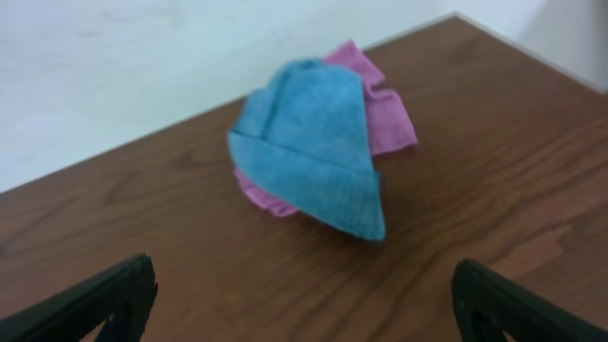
Input: Quick one: is the blue cloth under 27 centimetres wide?
Output: yes
Input: Estimate the distance between the camera and the blue cloth. [cm]
Output: It's roughly 31.7 centimetres from the lens.
